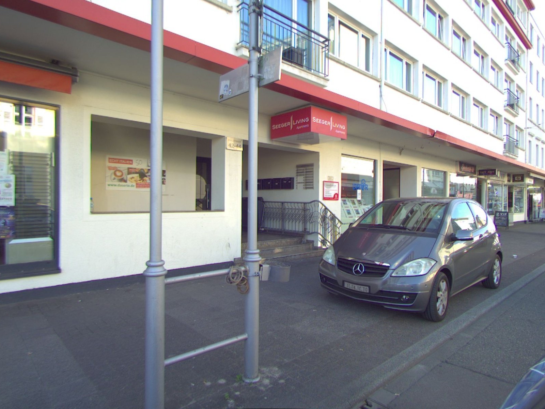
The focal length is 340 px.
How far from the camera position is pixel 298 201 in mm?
9588

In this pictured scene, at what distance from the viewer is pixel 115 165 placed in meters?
7.43

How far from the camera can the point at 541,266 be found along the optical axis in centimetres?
811

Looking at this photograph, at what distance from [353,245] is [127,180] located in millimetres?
5307

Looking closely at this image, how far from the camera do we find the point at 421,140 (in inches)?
445

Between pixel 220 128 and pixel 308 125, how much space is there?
5.85 feet

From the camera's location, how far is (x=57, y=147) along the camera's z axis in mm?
4968

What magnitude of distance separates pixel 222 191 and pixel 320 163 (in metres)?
3.20

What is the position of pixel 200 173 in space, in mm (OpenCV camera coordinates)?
(-1917, -784, 8983)

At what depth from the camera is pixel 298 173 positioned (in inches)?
379

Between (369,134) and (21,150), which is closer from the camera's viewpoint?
(21,150)

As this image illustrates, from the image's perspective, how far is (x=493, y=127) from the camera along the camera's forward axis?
809 inches

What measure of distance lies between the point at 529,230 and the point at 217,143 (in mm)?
18485

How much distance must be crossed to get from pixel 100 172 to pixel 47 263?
2746 millimetres

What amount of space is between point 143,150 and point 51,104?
116 inches

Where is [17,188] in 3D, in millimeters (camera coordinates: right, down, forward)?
(-3630, -222, 4784)

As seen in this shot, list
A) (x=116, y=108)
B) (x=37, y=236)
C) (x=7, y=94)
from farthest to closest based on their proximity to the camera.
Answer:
(x=116, y=108) → (x=37, y=236) → (x=7, y=94)

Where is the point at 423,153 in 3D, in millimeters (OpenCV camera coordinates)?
(5946, -1927, 13381)

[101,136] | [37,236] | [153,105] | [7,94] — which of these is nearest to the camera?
[153,105]

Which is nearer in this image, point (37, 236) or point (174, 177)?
point (37, 236)

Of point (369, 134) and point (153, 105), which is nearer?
point (153, 105)

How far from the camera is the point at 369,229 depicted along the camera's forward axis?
5167 mm

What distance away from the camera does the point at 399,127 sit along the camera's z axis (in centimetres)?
910
